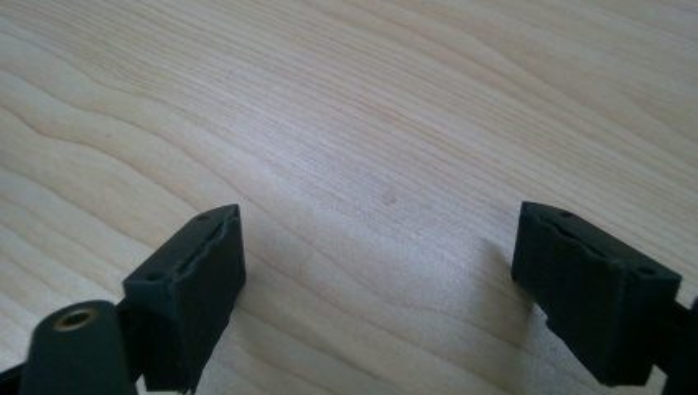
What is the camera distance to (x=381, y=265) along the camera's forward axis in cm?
10.6

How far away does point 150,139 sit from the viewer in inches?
4.92

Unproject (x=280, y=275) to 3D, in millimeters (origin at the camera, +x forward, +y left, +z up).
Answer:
(104, 20, -23)

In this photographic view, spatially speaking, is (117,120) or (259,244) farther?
(117,120)

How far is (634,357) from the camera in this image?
2.41 inches

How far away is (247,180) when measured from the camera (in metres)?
0.12

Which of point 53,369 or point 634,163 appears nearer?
point 53,369

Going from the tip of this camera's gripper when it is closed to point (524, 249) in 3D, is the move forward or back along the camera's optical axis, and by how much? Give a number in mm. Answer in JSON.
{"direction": "back", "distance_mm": 28}

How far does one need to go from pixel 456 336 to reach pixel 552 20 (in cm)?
14.3

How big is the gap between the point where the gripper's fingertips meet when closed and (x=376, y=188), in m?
0.01

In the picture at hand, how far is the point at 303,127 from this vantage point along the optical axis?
128 millimetres

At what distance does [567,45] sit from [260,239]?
0.15 meters

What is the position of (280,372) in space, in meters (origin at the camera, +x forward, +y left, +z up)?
(0.092, 0.018, -0.046)

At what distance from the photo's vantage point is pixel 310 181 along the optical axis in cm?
11.8

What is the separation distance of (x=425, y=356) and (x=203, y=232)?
0.07m

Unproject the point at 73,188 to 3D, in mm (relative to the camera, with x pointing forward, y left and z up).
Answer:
(116, 90, 3)

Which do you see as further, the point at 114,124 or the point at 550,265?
the point at 114,124

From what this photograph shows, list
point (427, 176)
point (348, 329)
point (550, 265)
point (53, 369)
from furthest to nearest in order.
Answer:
point (427, 176) > point (348, 329) > point (550, 265) > point (53, 369)

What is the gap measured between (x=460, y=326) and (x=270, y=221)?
6.3 centimetres

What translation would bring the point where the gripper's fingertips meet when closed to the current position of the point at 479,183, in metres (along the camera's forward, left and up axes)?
(0.006, -0.035, 0.011)

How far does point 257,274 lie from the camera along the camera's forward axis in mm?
104

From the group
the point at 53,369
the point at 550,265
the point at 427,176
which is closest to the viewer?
the point at 53,369

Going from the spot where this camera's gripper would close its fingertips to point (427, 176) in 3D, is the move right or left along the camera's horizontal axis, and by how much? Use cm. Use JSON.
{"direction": "right", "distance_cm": 1.7}

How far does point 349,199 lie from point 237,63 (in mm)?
75

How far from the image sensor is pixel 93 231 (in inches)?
4.30

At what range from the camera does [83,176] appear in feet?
0.39

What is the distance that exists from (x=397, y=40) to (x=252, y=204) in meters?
0.09
